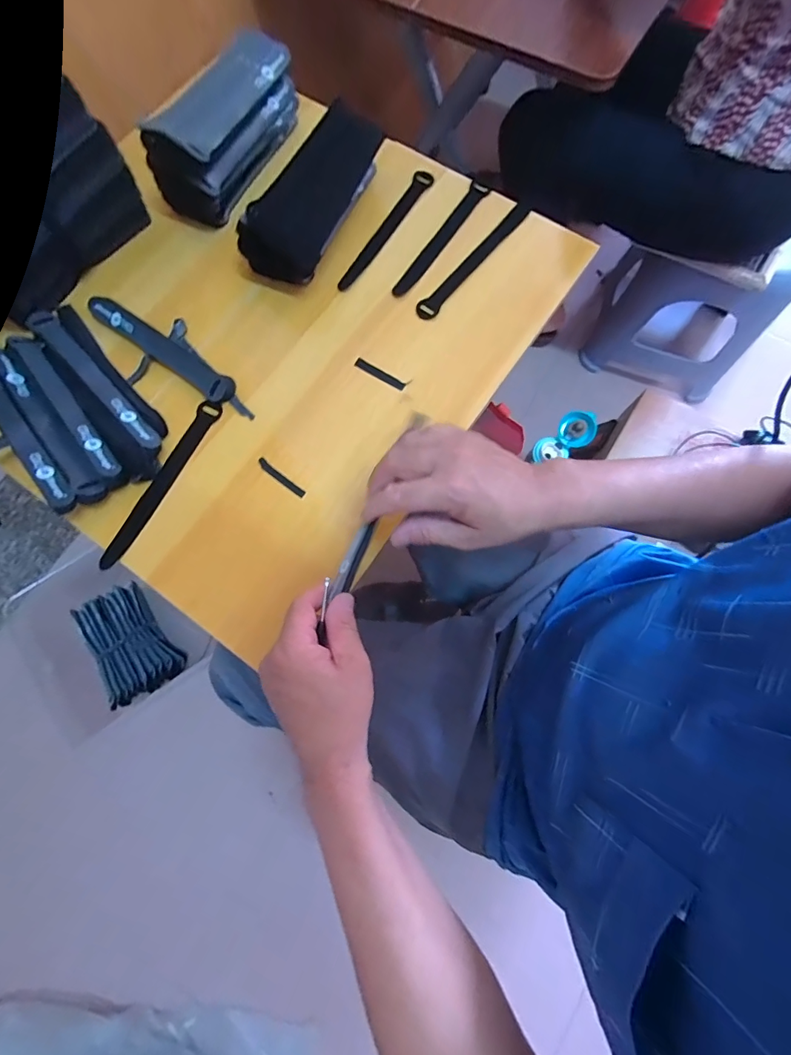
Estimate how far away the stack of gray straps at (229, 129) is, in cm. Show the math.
Edge pixels: (154, 180), (289, 54)
Physical span ≈ 21.5 cm
Apparent span = √((289 - 154)² + (180 - 54)²) = 185 px
Focal length ≈ 420 px
Distance from the camera = focal length · physical span / apparent span = 420 · 21.5 / 185 = 48.8 cm
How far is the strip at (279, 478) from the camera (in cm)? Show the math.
Edge pixels: (258, 459), (303, 496)
Physical span ≈ 6.0 cm
Apparent span = √((303 - 258)² + (496 - 459)²) = 58 px
Distance from the camera = focal length · physical span / apparent span = 420 · 6.0 / 58 = 43.4 cm
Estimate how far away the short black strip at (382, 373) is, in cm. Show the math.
Edge pixels: (355, 360), (404, 388)
Physical span ≈ 6.1 cm
Apparent span = √((404 - 355)² + (388 - 360)²) = 56 px
Distance from the camera = focal length · physical span / apparent span = 420 · 6.1 / 56 = 45.8 cm
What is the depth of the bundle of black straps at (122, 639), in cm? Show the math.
Edge pixels: (102, 594), (153, 693)
Physical span ≈ 21.4 cm
Apparent span = √((153 - 102)² + (693 - 594)²) = 111 px
Distance from the camera = focal length · physical span / apparent span = 420 · 21.4 / 111 = 81.0 cm
